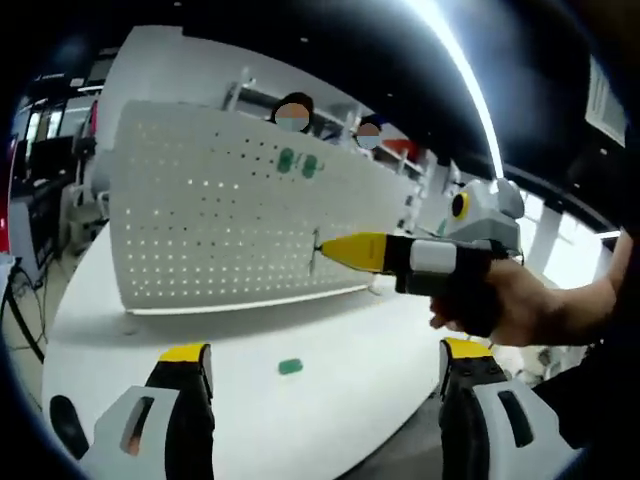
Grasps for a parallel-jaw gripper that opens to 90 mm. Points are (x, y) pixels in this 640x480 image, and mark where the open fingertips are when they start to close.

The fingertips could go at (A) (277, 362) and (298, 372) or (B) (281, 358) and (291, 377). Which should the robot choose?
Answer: B

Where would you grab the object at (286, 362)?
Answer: [[268, 369], [309, 361]]

